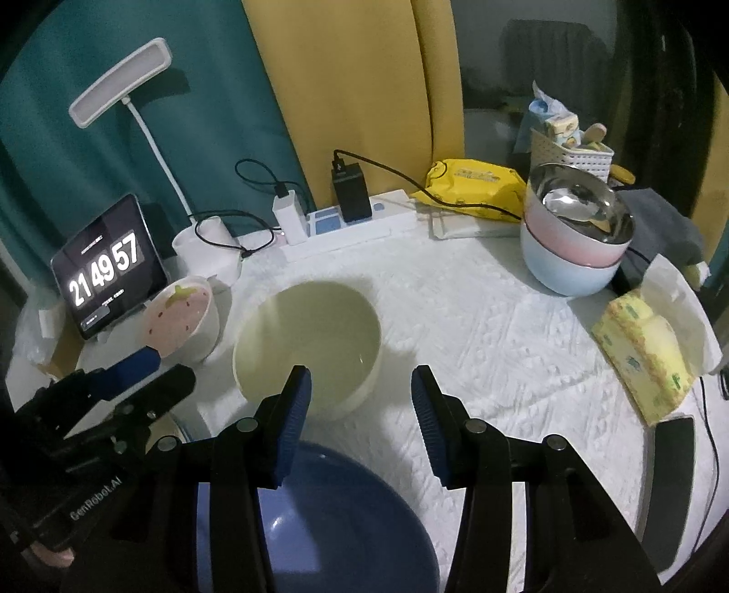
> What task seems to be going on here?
The gripper seems to be sorting or stacking bowls on a table.
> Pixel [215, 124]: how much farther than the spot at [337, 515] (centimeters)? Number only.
12.7
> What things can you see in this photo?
Bowls, a desk lamp, a digital clock display, a power strip, plugs, cables, tissues, a white basket, curtains and a black gripper.
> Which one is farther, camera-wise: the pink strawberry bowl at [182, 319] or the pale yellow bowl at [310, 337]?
pink strawberry bowl
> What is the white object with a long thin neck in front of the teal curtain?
It is a desk lamp.
